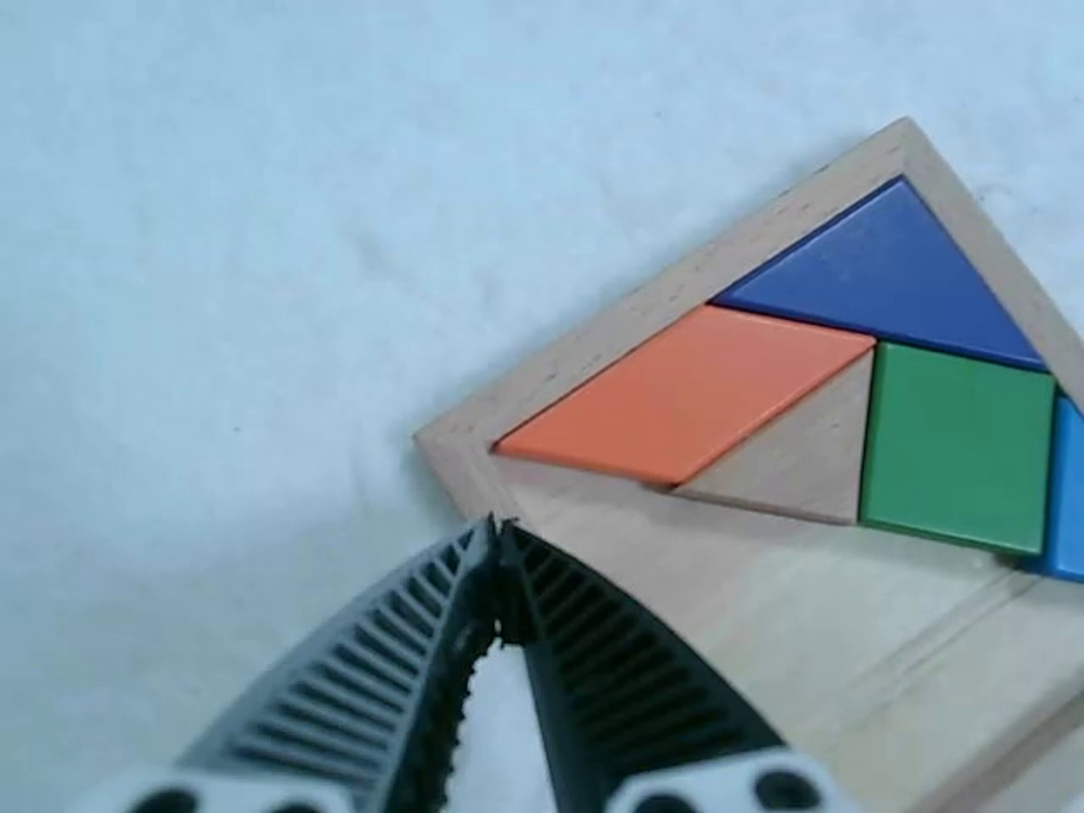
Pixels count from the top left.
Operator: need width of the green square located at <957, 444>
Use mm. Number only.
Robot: 34
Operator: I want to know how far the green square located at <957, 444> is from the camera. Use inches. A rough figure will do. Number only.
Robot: 6
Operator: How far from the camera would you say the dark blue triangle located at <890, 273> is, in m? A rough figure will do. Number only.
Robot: 0.15
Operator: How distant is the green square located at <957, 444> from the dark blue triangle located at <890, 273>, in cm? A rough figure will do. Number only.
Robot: 3
